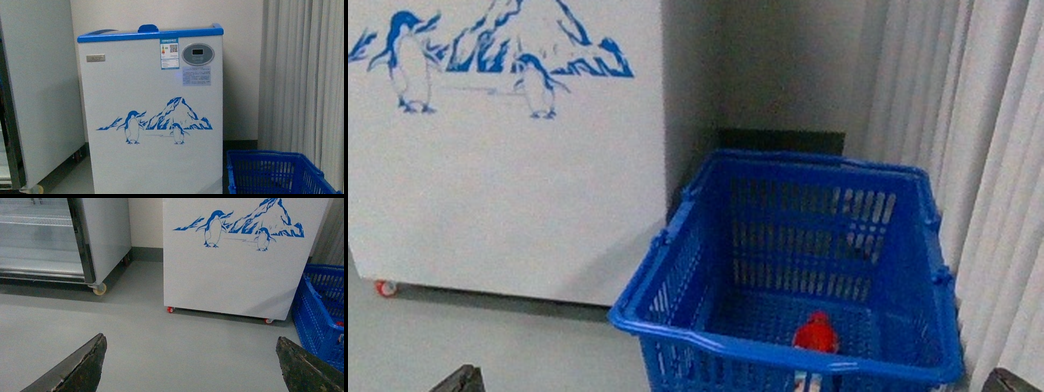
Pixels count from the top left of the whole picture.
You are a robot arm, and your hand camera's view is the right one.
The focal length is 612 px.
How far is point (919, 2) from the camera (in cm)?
89.4
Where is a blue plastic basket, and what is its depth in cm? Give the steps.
Pixel: (646, 320)
Endpoints: (631, 277), (962, 352)
Span in the image = √((962 - 631)² + (352 - 277)²) = 339 px
Real span ≈ 34.5 cm
Depth = focal length × real span / span in the image = 612 × 34.5 / 339 = 62.3 cm
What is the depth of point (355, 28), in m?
0.758
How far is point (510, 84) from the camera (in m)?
0.764
